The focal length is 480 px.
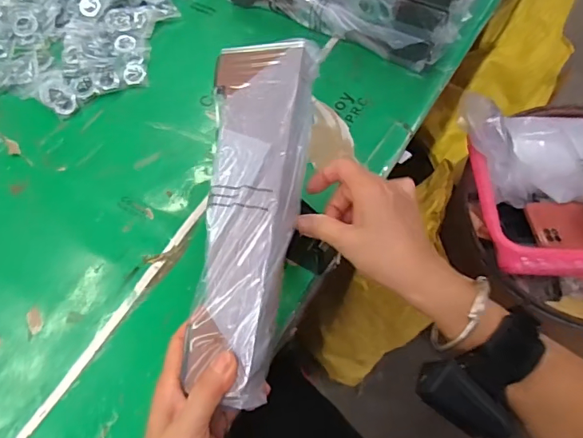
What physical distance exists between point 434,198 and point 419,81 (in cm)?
20.1

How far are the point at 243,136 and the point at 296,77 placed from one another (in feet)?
0.228

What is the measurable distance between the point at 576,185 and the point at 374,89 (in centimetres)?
30.6

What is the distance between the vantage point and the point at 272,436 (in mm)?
557

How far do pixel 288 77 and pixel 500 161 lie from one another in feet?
1.249

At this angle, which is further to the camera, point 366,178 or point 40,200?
point 40,200

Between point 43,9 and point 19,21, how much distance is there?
0.119 feet

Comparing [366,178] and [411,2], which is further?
[411,2]

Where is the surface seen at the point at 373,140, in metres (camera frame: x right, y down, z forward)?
(0.097, -0.093, 0.569)

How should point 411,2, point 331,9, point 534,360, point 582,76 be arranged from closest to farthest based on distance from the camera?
point 534,360, point 411,2, point 331,9, point 582,76

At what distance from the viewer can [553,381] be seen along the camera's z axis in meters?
0.340

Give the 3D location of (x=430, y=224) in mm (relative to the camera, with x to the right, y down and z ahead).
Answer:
(203, 9, 700)

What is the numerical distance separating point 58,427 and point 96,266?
157 millimetres

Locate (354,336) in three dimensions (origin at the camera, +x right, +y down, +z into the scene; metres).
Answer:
(0.117, 0.219, 0.900)

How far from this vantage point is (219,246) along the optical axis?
0.397 meters

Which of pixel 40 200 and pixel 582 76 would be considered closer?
pixel 40 200

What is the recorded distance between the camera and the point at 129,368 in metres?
0.467

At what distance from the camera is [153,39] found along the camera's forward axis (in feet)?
2.118

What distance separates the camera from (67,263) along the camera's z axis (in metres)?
0.514

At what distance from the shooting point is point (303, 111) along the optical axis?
0.432 metres

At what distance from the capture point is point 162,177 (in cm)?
55.9

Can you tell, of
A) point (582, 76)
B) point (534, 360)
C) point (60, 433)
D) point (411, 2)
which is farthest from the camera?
point (582, 76)

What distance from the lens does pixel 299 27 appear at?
0.641 metres
